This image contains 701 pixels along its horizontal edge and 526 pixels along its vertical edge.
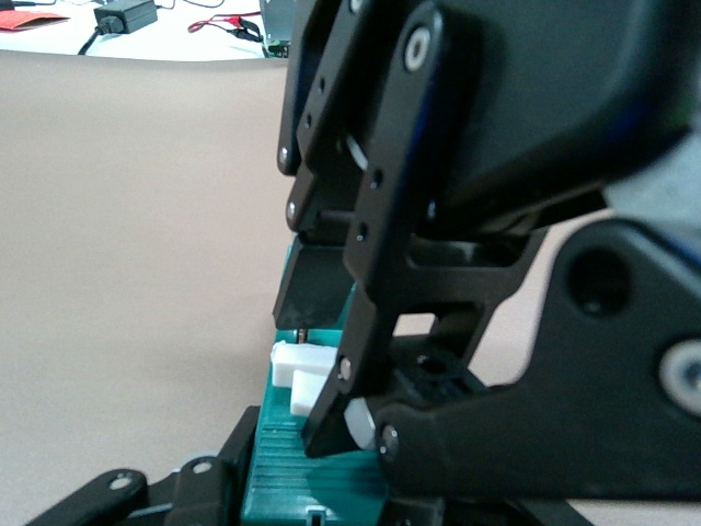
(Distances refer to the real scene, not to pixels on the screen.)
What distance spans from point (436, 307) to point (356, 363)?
2.7cm

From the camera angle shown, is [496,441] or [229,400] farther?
[229,400]

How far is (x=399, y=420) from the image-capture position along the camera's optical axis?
0.285 ft

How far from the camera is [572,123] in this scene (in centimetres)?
5.1

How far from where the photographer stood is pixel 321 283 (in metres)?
0.136

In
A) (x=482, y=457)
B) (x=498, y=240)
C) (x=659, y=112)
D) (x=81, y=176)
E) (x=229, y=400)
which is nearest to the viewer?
(x=659, y=112)

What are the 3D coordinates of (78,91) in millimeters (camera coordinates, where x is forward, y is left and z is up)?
(418, 274, 175)

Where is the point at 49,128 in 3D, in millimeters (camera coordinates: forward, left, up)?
(353, 255, 117)

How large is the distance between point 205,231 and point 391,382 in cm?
19.4

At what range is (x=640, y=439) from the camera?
0.046m

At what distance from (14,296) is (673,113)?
0.261 meters

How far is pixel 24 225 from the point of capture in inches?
9.89

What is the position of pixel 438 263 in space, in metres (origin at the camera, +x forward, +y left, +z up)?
(0.086, -0.017, 0.001)

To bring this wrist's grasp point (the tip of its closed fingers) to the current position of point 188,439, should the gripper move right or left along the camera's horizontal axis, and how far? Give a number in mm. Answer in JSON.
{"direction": "left", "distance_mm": 51}

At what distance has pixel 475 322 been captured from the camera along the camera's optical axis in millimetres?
105

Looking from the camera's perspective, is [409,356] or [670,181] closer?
[670,181]

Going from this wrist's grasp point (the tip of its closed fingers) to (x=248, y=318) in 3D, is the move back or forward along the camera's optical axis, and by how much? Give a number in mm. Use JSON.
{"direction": "forward", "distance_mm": 41}

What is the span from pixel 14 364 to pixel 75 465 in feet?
0.201

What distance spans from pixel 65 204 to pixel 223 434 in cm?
20.4

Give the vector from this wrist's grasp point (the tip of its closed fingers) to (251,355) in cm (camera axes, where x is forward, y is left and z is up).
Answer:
(2.5, 3.5, 2.3)

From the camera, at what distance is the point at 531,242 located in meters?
0.094

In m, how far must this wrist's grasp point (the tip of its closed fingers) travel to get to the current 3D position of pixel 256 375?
0.039

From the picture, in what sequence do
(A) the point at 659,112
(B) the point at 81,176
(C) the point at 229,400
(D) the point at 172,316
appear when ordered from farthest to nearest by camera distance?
(B) the point at 81,176 → (D) the point at 172,316 → (C) the point at 229,400 → (A) the point at 659,112

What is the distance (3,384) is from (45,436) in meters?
0.035

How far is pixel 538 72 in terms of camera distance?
56mm

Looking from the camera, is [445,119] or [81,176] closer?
[445,119]

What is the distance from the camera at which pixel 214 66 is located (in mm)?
502
